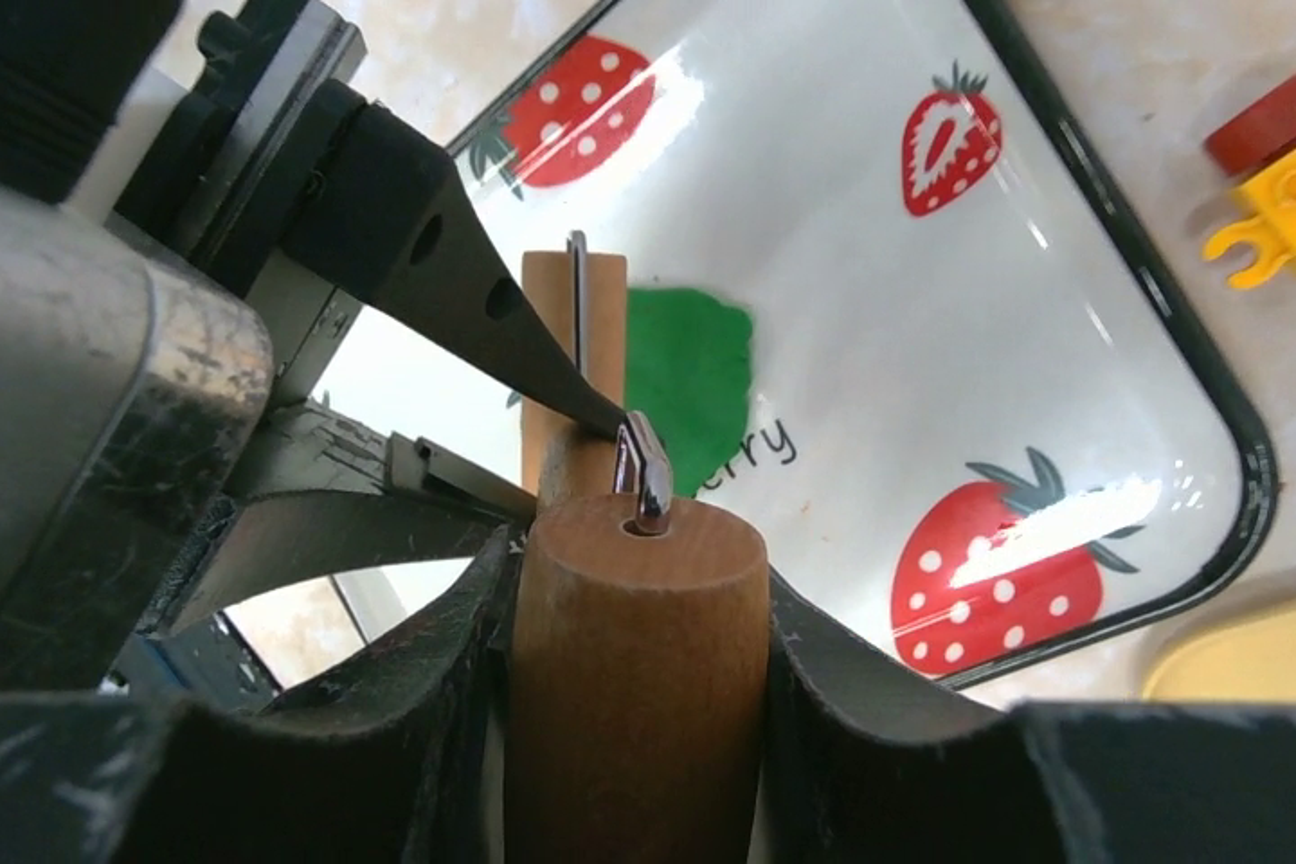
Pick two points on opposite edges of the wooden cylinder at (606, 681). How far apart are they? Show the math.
True size ≈ 2.6 cm
Endpoints: (512, 676), (763, 690)
Apparent size = sqrt((763 - 512)^2 + (690 - 676)^2) = 251 px
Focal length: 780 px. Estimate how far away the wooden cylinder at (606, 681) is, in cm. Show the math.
Depth = focal length * true size / apparent size = 780 * 2.6 / 251 = 8.1 cm
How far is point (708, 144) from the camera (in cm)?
27.6
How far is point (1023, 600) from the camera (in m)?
0.264
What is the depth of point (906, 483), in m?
0.272
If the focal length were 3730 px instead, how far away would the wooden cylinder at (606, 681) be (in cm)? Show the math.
Depth = focal length * true size / apparent size = 3730 * 2.6 / 251 = 38.6 cm
